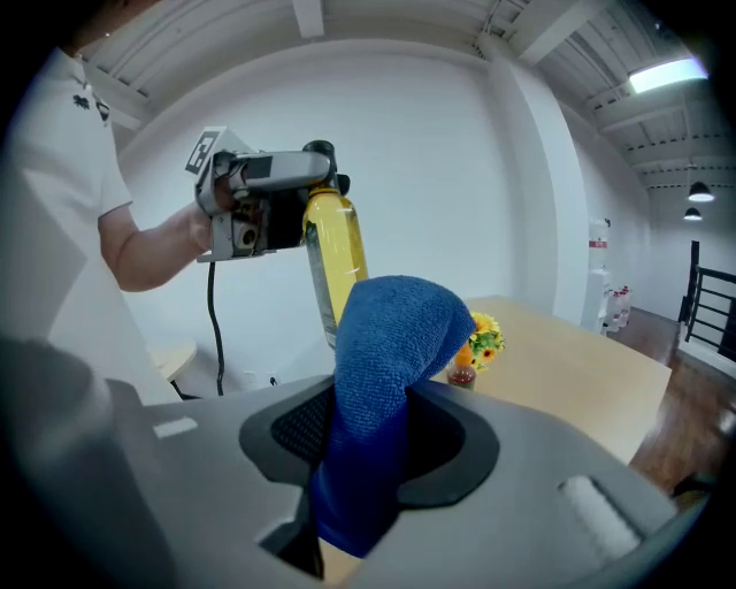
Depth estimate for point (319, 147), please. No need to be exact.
12 cm
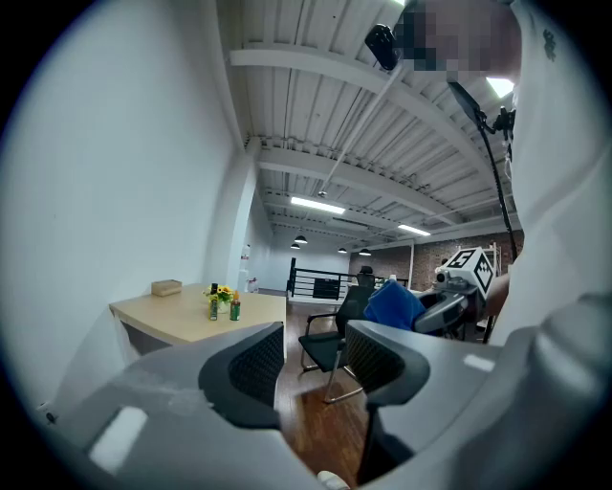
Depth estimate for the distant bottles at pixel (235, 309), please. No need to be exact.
71 cm
